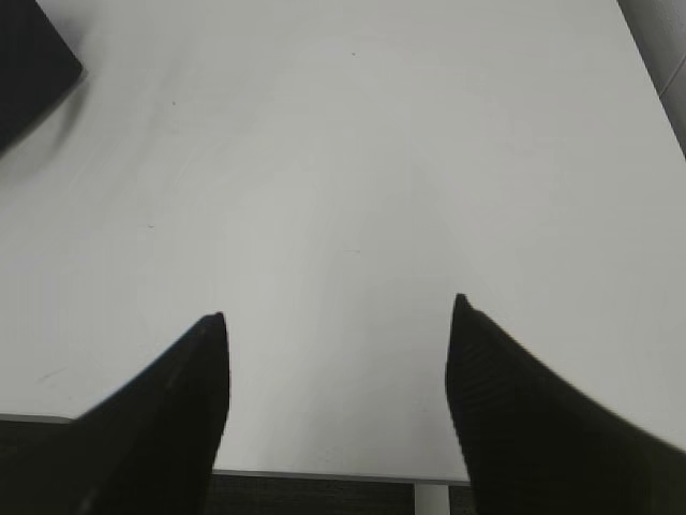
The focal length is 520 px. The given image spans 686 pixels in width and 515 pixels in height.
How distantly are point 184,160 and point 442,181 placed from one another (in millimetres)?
214

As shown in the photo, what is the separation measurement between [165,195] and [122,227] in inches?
1.61

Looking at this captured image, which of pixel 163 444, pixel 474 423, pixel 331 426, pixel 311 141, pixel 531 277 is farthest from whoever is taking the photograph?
pixel 311 141

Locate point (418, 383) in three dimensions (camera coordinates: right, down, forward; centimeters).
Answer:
(4.7, 9.4, 34.0)

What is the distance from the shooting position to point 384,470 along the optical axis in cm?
31.1

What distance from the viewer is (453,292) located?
37.7 cm

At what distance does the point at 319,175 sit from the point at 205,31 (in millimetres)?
221

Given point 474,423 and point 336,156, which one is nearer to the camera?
point 474,423

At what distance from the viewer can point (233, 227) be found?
402 millimetres

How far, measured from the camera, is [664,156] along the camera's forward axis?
1.496 ft

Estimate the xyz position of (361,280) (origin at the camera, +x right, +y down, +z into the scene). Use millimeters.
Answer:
(12, 31, 380)

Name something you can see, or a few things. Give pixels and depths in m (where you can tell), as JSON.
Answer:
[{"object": "white leg", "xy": [431, 499]}, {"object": "lunch bag", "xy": [27, 70], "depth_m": 0.431}]

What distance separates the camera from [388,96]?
490 mm

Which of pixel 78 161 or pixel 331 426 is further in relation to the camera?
pixel 78 161

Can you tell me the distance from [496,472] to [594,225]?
1.191 ft

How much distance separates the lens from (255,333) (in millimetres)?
355

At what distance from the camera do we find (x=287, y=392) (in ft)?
1.097

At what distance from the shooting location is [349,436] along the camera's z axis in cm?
32.1
